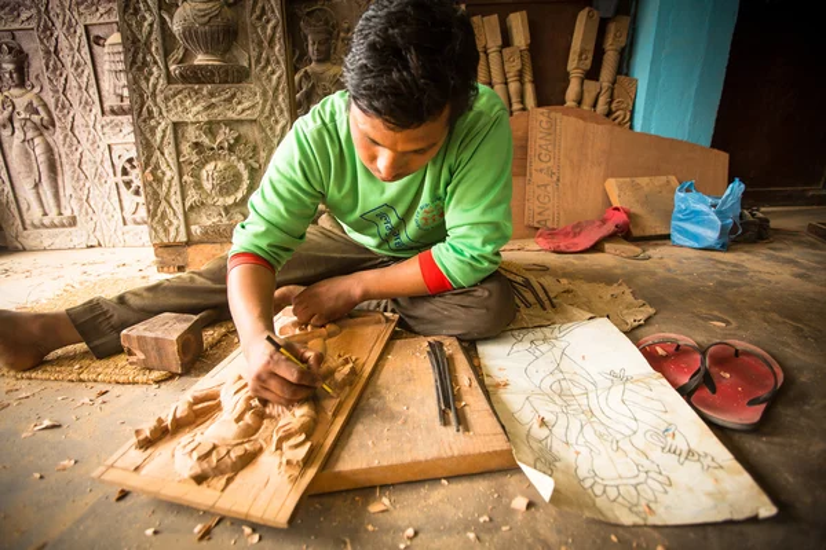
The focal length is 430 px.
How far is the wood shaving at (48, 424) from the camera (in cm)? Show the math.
Opposite edges: (30, 428), (61, 423)
Actual size ≈ 9.8 cm
Apparent size = √((61 − 30)² + (428 − 423)²) = 31 px
Distance from the camera = focal length × actual size ÷ apparent size = 430 × 9.8 ÷ 31 = 135.9 cm
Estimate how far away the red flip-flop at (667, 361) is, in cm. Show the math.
Opposite edges: (647, 336), (698, 384)
Actual size ≈ 26.5 cm
Apparent size = √((698 − 647)² + (384 − 336)²) = 70 px
Distance from the camera = focal length × actual size ÷ apparent size = 430 × 26.5 ÷ 70 = 162.8 cm
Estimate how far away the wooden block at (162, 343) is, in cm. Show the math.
Opposite edges: (121, 343), (203, 343)
Actual size ≈ 30.8 cm
Apparent size = 203 − 121 = 82 px
Distance from the camera = focal length × actual size ÷ apparent size = 430 × 30.8 ÷ 82 = 161.5 cm
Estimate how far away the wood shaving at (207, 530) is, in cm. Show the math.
Opposite edges: (193, 532), (221, 518)
Actual size ≈ 7.3 cm
Apparent size = √((221 − 193)² + (532 − 518)²) = 31 px
Distance from the camera = focal length × actual size ÷ apparent size = 430 × 7.3 ÷ 31 = 101.3 cm
